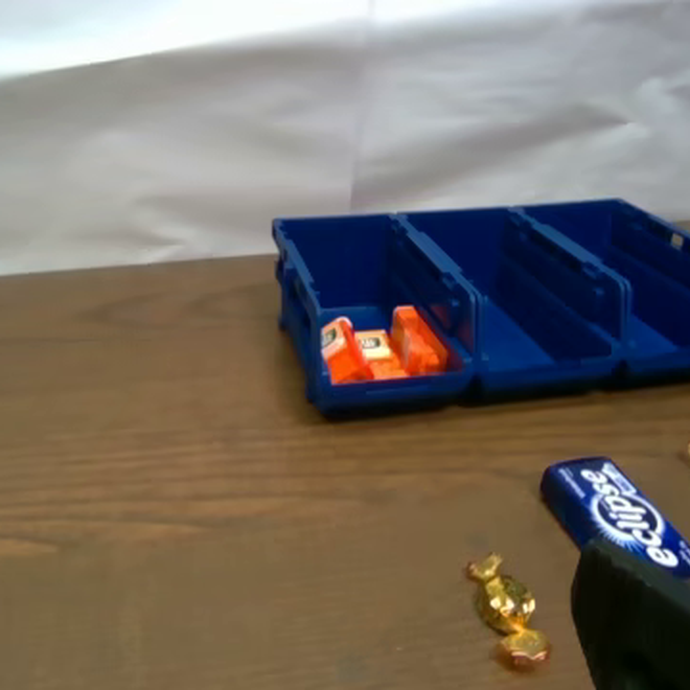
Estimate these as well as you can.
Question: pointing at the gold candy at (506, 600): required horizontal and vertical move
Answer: The offset is 0.100 meters to the right and 0.149 meters down.

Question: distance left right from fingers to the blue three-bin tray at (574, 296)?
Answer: Should be 0.193 meters to the right.

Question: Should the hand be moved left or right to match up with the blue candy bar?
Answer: I'd say right.

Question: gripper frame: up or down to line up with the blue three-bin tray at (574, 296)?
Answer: In gripper coordinates, pointing straight at the blue three-bin tray at (574, 296) requires the gripper to move down.

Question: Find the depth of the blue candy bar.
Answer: Close to 0.299 meters.

